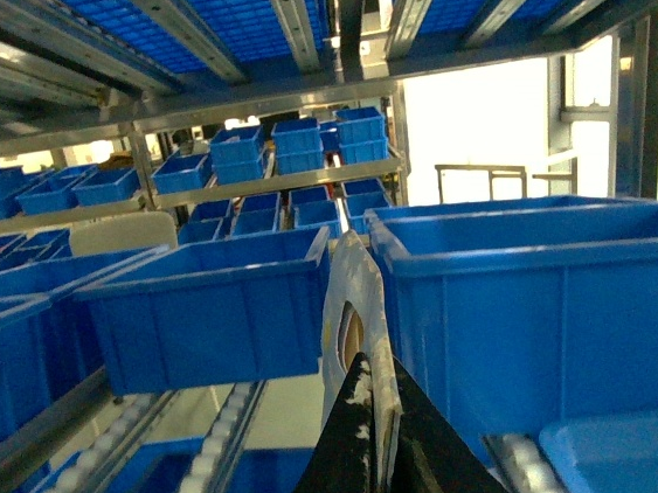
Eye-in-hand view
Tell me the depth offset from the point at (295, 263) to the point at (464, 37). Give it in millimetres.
approx. 206 millimeters
